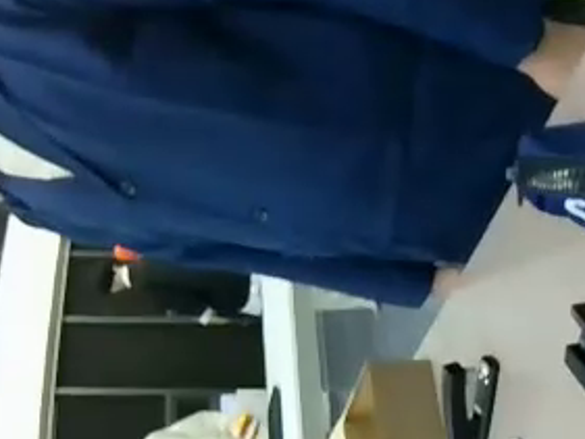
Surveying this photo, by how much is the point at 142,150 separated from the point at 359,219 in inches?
9.23

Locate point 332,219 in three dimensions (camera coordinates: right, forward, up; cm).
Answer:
(4.1, 79.5, 0.0)

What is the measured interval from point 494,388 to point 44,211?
543 millimetres

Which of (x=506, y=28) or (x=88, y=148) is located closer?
(x=506, y=28)

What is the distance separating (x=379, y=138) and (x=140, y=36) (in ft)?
0.828

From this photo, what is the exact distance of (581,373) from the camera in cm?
54.4

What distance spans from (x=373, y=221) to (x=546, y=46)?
0.831ft

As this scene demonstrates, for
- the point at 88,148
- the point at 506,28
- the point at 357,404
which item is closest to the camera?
the point at 506,28

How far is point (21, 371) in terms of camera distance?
5985 millimetres

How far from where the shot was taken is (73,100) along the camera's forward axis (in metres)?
0.725

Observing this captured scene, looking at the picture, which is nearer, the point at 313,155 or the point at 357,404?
the point at 313,155

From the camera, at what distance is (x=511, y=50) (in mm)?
694

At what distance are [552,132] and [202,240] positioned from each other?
0.476 m

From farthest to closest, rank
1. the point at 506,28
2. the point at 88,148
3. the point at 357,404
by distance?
the point at 357,404 → the point at 88,148 → the point at 506,28

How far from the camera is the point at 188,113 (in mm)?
716

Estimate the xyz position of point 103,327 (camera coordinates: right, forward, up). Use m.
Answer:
(-1.676, 6.488, -0.920)

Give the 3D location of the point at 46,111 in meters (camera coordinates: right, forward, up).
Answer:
(-0.247, 0.733, 0.112)

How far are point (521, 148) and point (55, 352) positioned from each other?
6282mm

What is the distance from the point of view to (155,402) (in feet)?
20.641

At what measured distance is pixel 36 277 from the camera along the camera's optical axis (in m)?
6.364

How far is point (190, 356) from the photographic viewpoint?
652.0 centimetres

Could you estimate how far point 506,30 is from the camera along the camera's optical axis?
68.1cm
